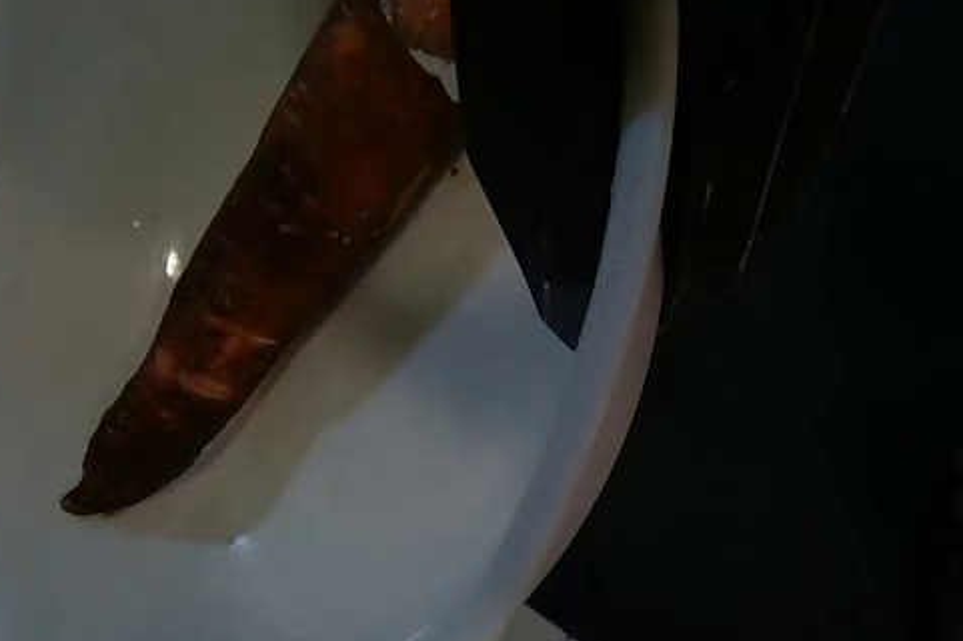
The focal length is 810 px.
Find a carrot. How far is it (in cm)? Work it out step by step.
Location: (361, 133)
Edges: (216, 215), (348, 288)
Span in pixels = √((348 − 216)² + (288 − 215)²) = 151 px
Real span ≈ 2.4 cm
Distance = focal length × real span ÷ span in pixels = 810 × 2.4 ÷ 151 = 12.9 cm
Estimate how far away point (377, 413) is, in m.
0.144
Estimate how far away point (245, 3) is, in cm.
15.3
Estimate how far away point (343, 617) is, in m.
0.131
